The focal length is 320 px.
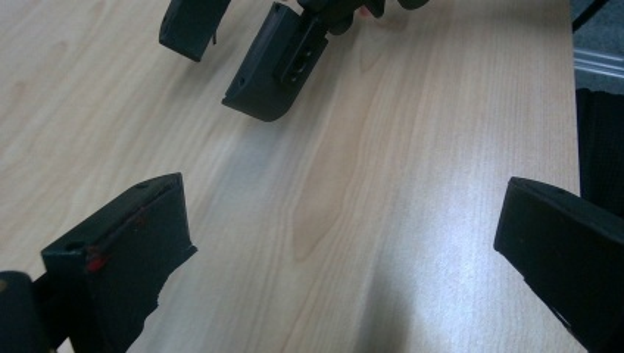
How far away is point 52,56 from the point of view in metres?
0.231

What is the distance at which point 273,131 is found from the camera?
0.189m

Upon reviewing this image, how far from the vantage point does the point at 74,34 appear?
0.792 ft

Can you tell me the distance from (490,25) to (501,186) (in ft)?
0.424

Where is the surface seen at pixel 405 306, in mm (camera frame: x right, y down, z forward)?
(41, 58, 141)

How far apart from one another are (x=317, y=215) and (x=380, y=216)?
32 millimetres

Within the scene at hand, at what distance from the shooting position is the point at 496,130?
0.183 m

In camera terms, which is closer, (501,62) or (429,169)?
(429,169)

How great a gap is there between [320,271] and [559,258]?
0.323ft

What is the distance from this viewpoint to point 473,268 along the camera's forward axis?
148mm

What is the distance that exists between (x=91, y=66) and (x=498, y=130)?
0.888ft

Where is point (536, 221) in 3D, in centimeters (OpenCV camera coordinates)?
(5.4, 1.1, 7.7)

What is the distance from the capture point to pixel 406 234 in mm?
157

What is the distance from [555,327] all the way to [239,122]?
0.186 m

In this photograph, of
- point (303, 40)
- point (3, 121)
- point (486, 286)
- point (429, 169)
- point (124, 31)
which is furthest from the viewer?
point (124, 31)

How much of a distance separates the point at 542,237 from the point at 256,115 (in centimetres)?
9.7

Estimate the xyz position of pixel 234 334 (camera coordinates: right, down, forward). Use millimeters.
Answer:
(-34, 69, 139)

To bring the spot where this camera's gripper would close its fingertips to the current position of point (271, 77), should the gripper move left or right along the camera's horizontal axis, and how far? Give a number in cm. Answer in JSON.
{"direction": "left", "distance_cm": 2.4}

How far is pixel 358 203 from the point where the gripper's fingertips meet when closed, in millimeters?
54

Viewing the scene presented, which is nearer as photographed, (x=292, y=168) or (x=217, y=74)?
(x=292, y=168)

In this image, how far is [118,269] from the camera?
55mm

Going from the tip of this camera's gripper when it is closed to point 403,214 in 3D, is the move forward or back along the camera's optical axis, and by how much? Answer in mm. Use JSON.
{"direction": "forward", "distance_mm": 48}

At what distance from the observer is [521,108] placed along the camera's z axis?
0.621ft

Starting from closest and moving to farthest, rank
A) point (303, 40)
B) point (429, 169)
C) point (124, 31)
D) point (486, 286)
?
point (303, 40), point (486, 286), point (429, 169), point (124, 31)

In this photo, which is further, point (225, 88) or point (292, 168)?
point (225, 88)

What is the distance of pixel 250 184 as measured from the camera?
0.570 feet

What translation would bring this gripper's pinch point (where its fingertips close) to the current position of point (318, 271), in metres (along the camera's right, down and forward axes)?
(-0.006, 0.037, 0.037)
